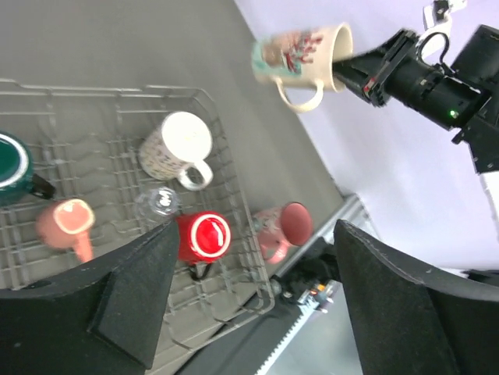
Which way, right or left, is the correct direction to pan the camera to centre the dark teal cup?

left

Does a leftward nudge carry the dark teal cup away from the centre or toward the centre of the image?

away from the centre

